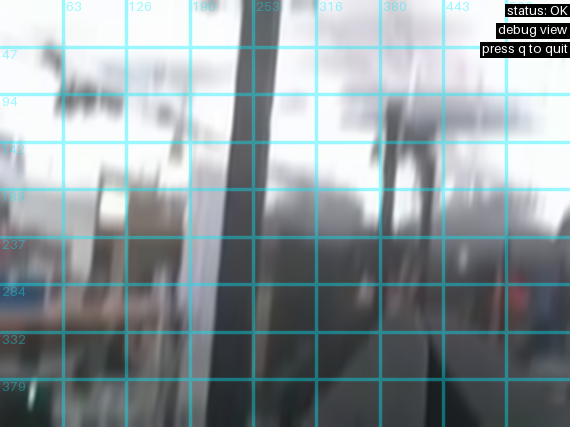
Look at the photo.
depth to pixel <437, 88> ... 4.0 m
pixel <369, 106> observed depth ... 4.1 m
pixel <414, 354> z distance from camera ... 0.1 m
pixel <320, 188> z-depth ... 4.1 m
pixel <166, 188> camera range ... 4.2 m
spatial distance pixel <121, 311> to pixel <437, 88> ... 2.1 m
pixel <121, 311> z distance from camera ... 3.8 m
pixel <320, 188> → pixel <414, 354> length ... 4.0 m
